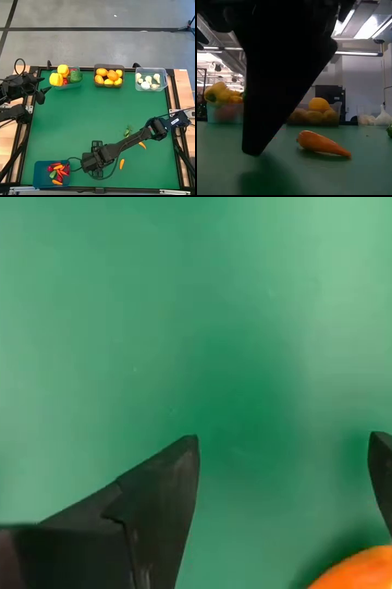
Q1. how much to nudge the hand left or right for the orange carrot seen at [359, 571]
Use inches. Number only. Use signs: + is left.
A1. -1.0

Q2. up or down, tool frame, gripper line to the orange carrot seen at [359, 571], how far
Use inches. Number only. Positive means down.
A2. 1.4

